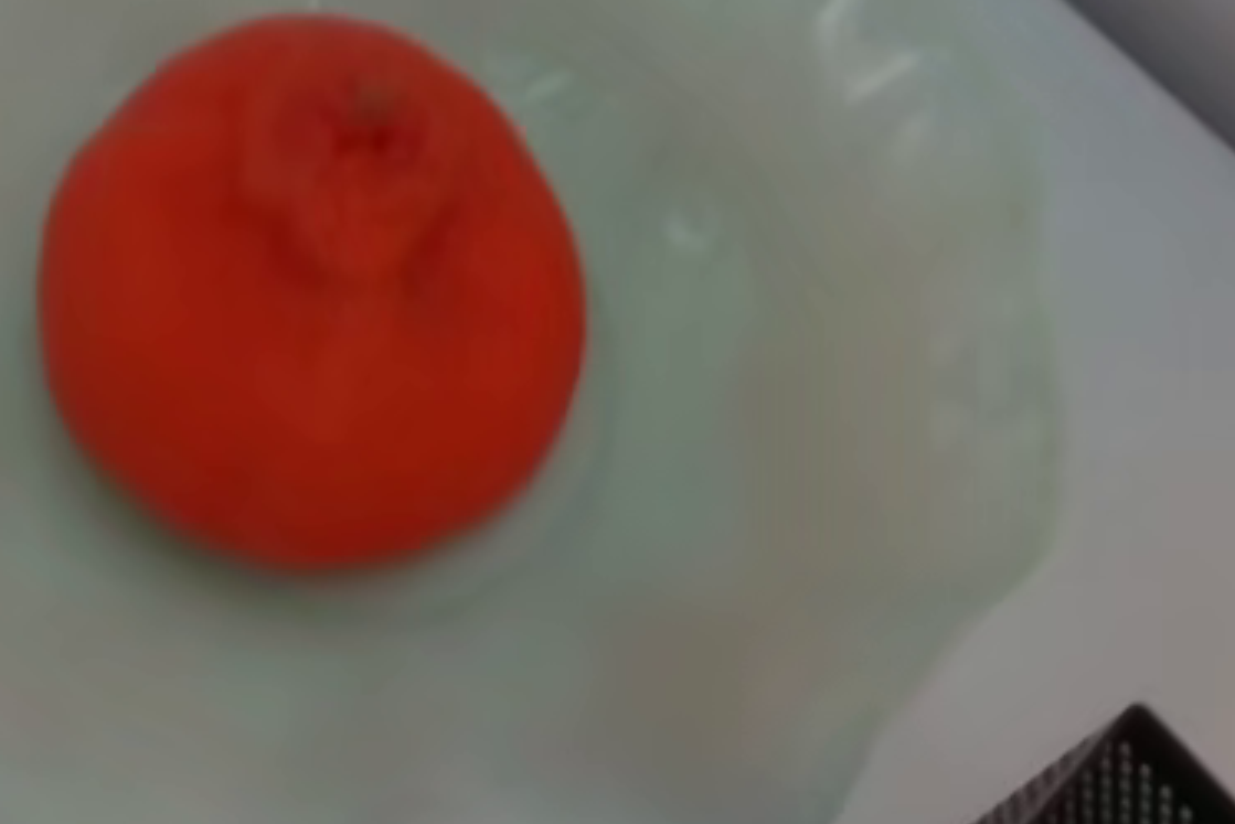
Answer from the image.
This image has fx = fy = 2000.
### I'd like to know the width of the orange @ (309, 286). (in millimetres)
84 millimetres

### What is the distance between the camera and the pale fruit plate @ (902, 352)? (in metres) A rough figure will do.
0.35 metres

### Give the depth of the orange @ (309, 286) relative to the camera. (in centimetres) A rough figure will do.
28 centimetres

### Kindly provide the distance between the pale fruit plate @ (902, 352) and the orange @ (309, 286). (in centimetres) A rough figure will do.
11 centimetres

